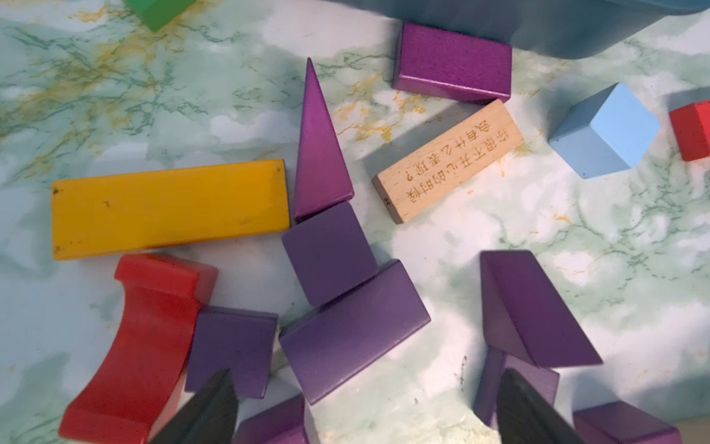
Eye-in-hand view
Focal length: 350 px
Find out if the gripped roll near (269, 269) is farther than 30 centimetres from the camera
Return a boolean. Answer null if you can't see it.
null
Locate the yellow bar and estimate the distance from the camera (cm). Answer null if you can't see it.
(169, 208), 14 centimetres
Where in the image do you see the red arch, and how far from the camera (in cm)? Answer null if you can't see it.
(137, 356), 14 centimetres
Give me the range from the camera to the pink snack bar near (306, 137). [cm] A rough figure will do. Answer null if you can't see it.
null
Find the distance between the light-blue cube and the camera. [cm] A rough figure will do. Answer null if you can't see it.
16 centimetres
